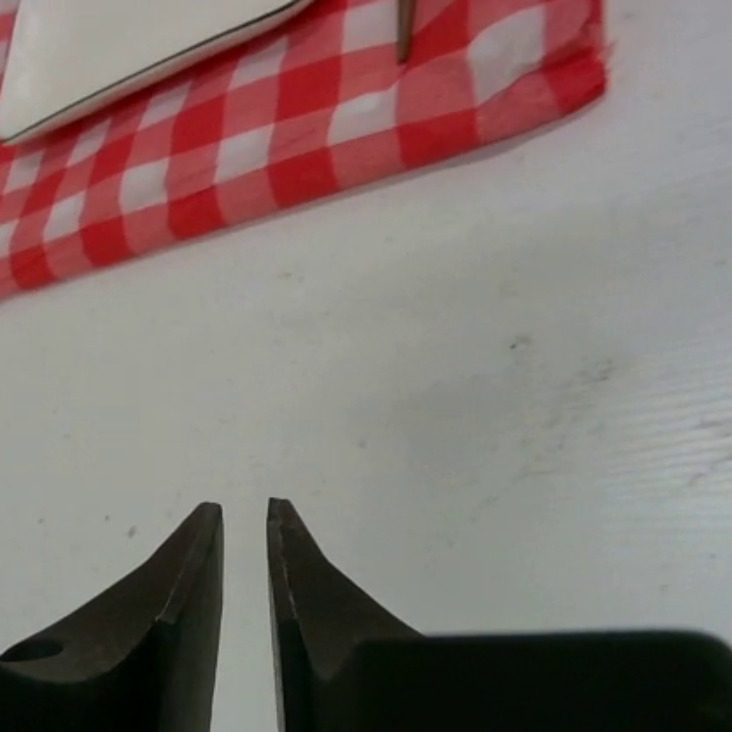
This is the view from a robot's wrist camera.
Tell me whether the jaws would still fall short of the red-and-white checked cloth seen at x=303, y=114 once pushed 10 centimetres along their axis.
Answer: yes
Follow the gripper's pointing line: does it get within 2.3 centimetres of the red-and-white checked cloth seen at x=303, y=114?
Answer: no
